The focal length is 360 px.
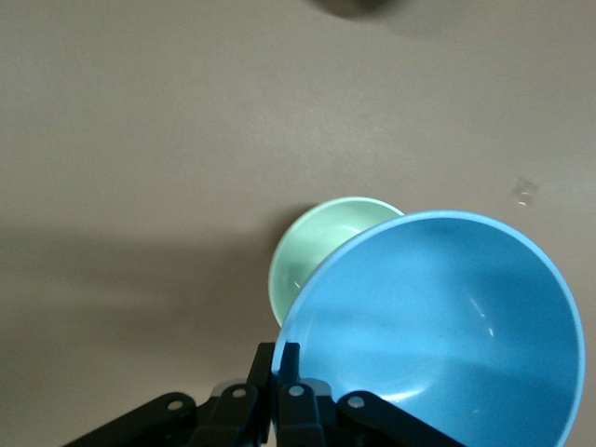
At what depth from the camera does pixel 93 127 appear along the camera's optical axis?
11.04 inches

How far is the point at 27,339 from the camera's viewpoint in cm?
29.1

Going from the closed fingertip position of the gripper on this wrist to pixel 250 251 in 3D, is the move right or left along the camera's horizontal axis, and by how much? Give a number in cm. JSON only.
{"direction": "left", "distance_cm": 3.4}

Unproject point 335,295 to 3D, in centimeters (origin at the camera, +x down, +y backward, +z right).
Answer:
(3.4, -18.0, 1.7)

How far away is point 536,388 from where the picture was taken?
16.0 centimetres

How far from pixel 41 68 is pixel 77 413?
0.922ft

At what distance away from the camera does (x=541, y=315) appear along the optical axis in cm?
15.7

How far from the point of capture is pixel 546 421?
0.15 metres

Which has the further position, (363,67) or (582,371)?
(363,67)

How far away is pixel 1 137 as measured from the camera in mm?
268

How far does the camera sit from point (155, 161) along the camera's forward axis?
11.55 inches

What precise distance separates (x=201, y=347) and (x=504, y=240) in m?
0.27

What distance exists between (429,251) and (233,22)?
0.24 metres

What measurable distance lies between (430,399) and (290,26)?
293mm

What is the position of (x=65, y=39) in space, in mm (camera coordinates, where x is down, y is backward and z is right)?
(-141, -269, -177)

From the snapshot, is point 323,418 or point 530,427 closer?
point 323,418

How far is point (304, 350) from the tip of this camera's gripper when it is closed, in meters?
0.02

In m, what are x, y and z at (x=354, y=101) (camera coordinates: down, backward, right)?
(-0.112, -0.322, 0.048)

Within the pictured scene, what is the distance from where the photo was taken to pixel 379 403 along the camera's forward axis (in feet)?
0.36

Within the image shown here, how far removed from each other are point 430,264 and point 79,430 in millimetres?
327

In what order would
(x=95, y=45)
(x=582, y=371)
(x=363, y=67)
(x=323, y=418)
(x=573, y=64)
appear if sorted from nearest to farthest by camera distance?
(x=323, y=418)
(x=582, y=371)
(x=95, y=45)
(x=363, y=67)
(x=573, y=64)

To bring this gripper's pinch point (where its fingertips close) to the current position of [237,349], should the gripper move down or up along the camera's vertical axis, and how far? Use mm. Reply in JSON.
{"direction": "down", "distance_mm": 50}

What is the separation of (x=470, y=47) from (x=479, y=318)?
0.908ft

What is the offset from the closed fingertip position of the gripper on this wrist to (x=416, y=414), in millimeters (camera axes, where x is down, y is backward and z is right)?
(34, -20, 70)

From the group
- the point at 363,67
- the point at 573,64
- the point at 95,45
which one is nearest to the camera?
the point at 95,45

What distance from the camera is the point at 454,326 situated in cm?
18.6
